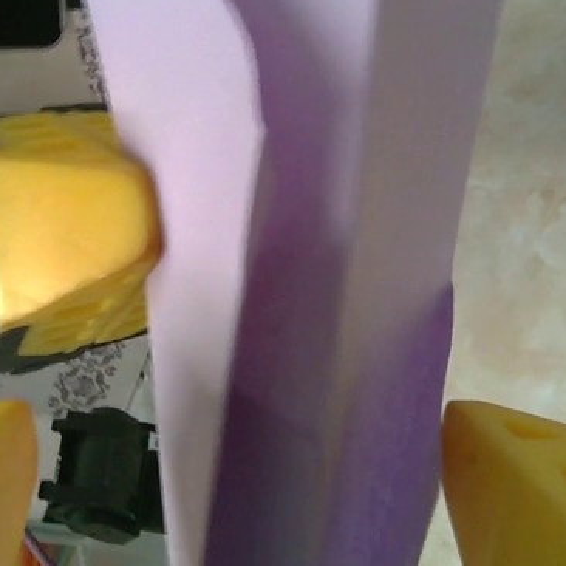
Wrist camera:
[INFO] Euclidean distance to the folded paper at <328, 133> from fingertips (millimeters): 50
